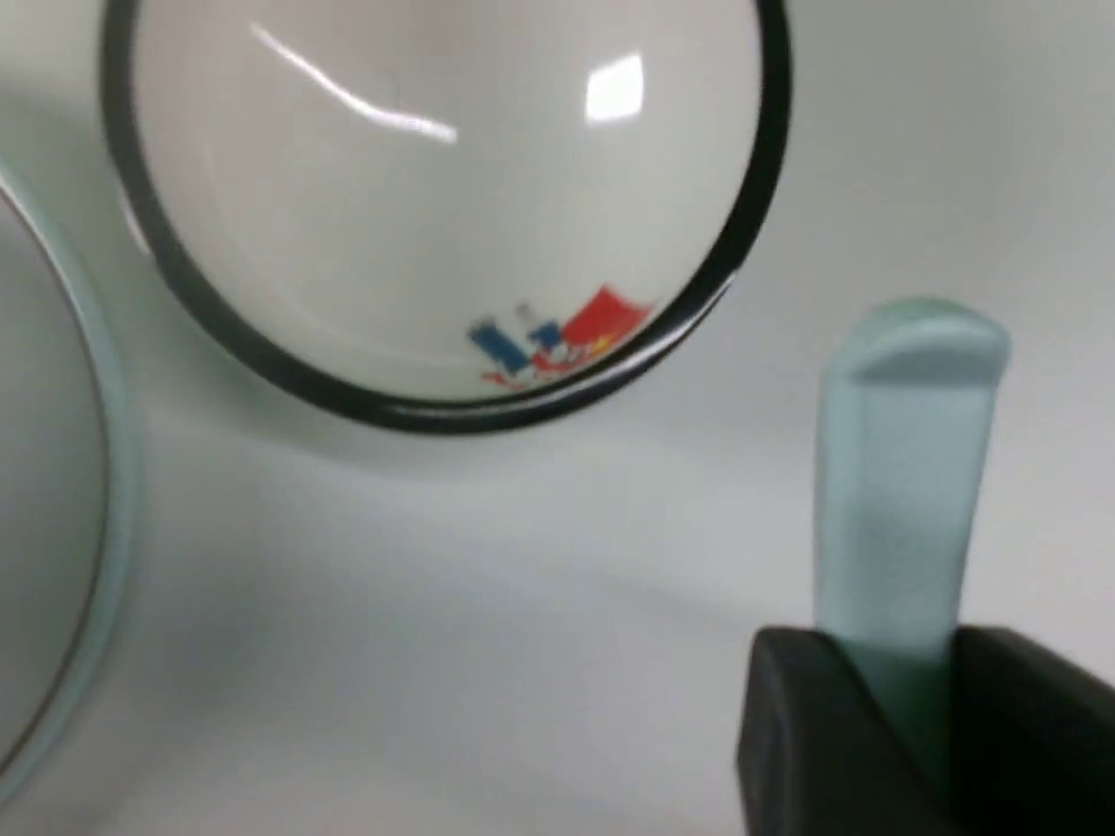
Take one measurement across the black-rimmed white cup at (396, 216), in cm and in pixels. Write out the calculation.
True span: about 10.7 cm
Edges: (131, 216), (764, 216)
Apparent span = 764 - 131 = 633 px
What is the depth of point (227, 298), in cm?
18.0
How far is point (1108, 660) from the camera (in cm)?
23.4
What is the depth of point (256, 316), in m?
0.185
